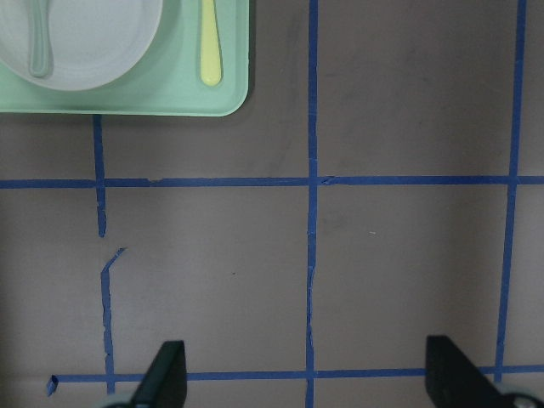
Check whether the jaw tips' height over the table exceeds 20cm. yes
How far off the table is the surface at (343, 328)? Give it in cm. approximately 0.0cm
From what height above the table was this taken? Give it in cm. approximately 45.8cm
